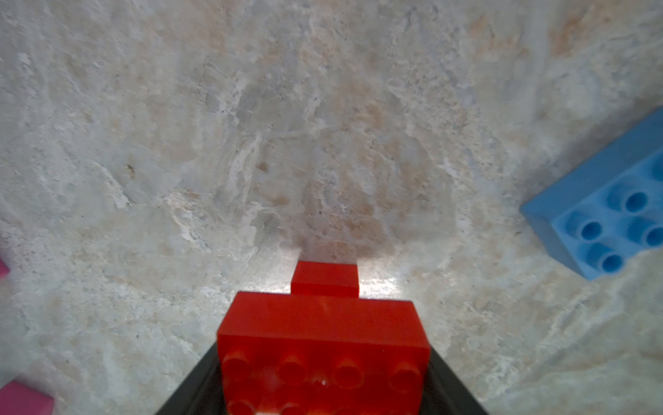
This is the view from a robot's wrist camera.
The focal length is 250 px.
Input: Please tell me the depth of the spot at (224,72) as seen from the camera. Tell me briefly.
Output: Relative to the camera, the spot at (224,72) sits at a depth of 11.2 centimetres.
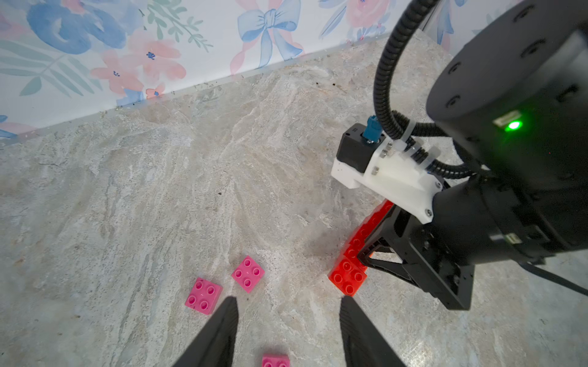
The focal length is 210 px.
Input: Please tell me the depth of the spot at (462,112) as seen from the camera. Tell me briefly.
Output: Relative to the camera, the spot at (462,112) sits at a depth of 9.1 centimetres.
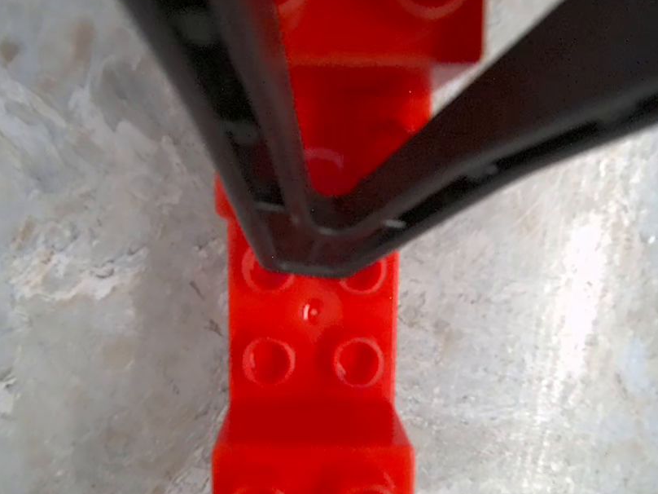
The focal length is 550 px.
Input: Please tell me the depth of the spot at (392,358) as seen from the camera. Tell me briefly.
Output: Relative to the camera, the spot at (392,358) sits at a depth of 9.8 centimetres.
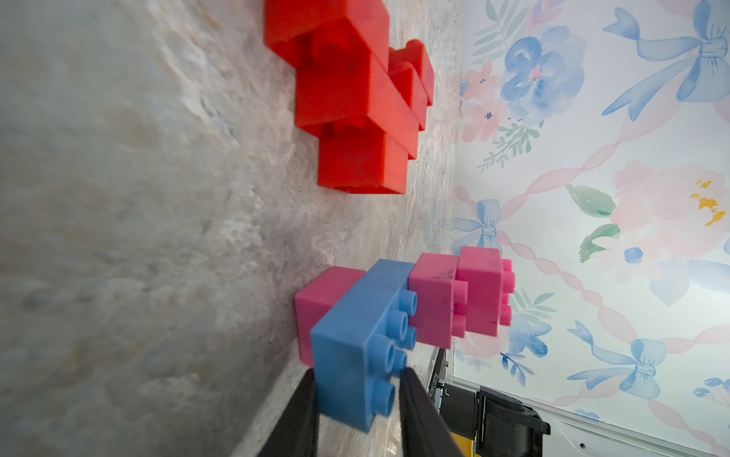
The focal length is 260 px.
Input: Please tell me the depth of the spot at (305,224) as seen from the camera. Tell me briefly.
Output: Relative to the camera, the spot at (305,224) sits at a depth of 10.0 centimetres.
